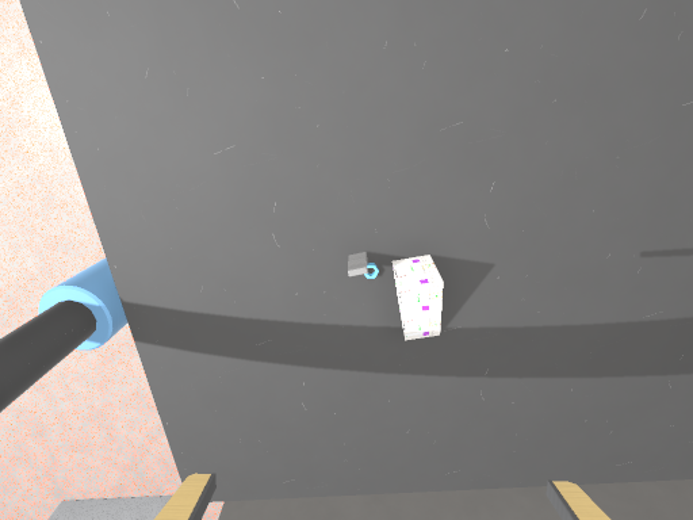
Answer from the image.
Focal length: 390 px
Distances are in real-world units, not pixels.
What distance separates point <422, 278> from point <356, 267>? 0.070 m
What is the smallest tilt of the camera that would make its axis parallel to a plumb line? 21 deg
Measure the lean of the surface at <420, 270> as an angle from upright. 0 deg
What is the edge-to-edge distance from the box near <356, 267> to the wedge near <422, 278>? 0.029 m
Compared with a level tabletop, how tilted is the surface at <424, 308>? 35 deg
